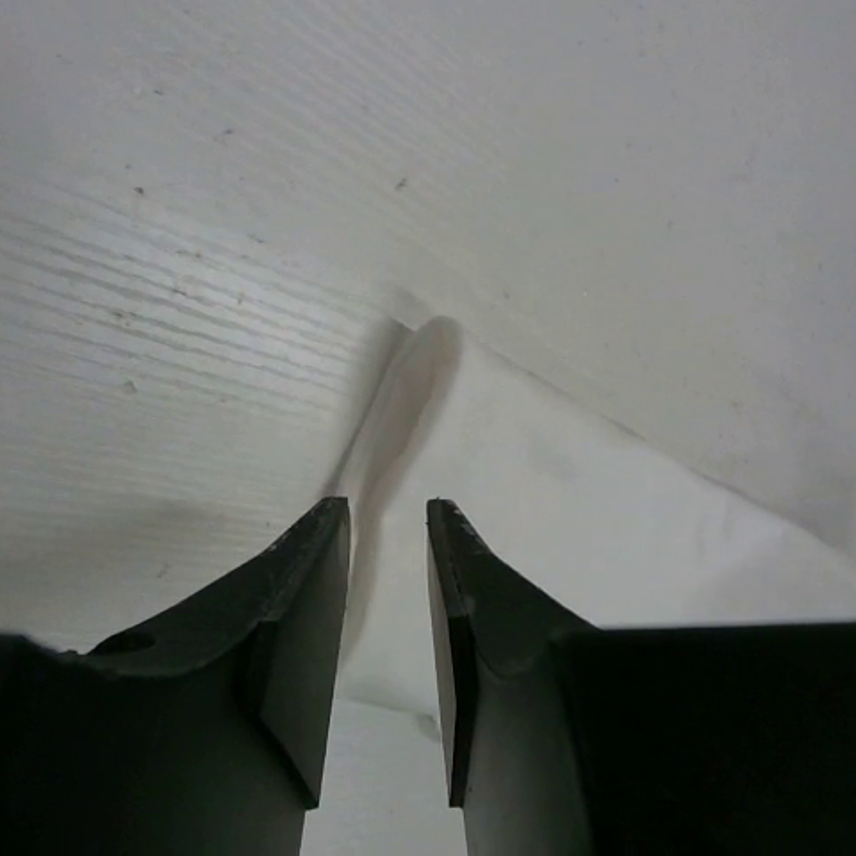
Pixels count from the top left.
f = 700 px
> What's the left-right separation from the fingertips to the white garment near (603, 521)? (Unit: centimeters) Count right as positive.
+7.8
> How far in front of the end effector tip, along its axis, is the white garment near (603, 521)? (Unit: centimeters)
5.7
